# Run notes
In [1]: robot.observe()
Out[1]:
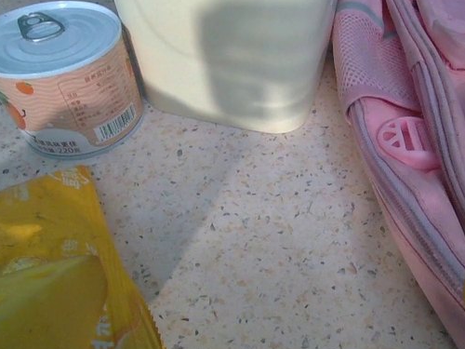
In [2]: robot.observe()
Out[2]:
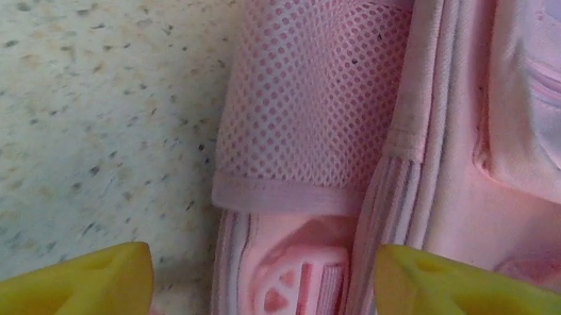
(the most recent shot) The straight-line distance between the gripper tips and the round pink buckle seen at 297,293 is 49mm.
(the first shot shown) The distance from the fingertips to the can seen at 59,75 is 153mm.
